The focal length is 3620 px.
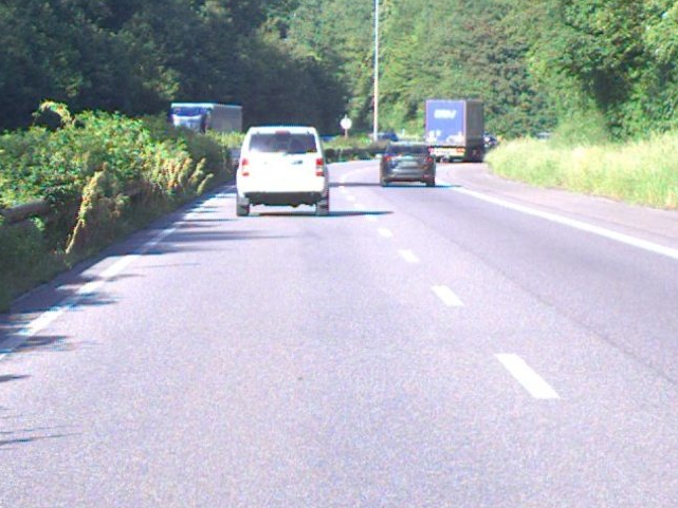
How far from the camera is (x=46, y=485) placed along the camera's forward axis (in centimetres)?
1538

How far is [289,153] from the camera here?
7001cm

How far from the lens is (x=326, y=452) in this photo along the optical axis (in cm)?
1718

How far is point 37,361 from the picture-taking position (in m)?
23.4
